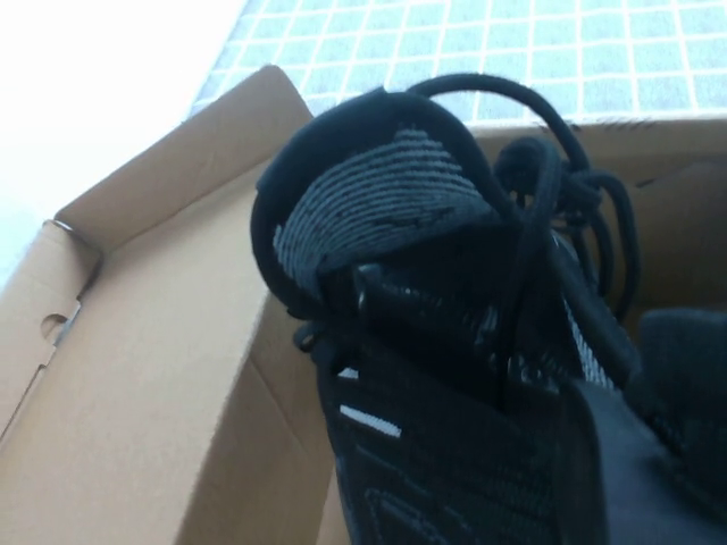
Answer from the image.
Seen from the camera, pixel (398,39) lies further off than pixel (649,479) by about 550 millimeters.
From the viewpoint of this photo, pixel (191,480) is 238 millimeters away.
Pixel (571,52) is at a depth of 559 millimeters.
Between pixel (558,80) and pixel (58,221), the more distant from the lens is pixel (558,80).
